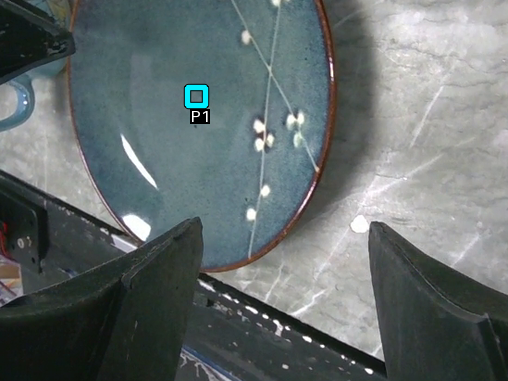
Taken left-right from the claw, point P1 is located 5.9 cm to the left.
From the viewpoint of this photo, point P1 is 24.9 cm away.
